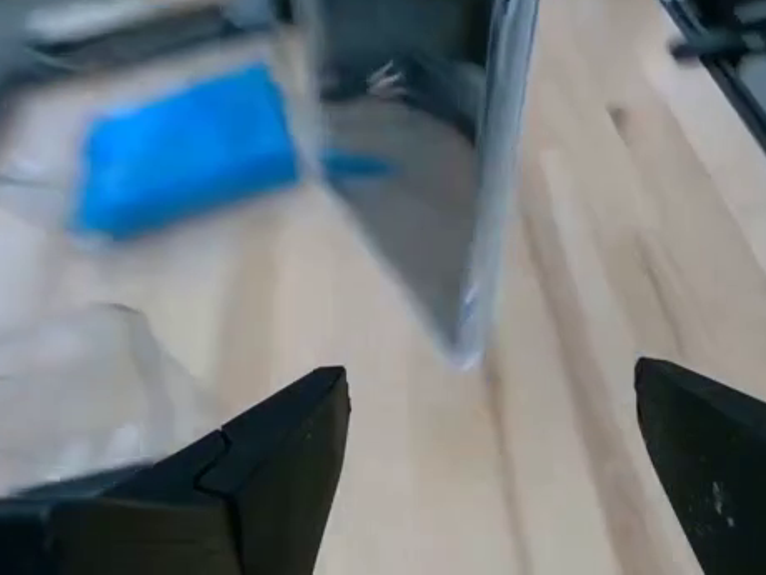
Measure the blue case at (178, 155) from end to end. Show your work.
Physical size ≈ 20.0 cm
Edge pixels: (82, 187), (285, 120)
Size in the image = sqrt((285 - 82)^2 + (187 - 120)^2) = 214 px
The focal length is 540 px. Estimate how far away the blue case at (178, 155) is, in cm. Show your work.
Depth = focal length * physical size / size in the image = 540 * 20.0 / 214 = 50.5 cm
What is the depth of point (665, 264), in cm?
38.0
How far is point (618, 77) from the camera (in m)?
0.512
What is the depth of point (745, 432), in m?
0.073
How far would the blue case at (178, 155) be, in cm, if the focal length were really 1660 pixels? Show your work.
Depth = focal length * physical size / size in the image = 1660 * 20.0 / 214 = 155.1 cm
